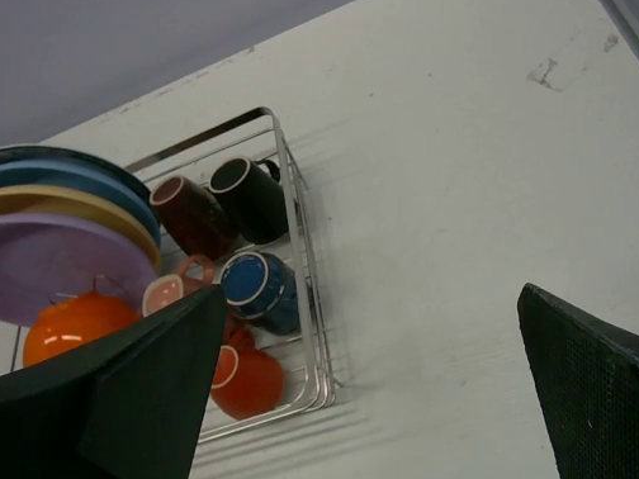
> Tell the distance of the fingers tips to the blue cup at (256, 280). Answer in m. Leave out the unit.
0.297
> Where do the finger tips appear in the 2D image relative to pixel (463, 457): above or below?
above
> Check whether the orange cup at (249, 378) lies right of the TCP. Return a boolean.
false
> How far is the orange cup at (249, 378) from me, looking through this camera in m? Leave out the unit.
0.428
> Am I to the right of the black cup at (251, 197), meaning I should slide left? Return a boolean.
true
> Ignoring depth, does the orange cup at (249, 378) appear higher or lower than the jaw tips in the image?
lower
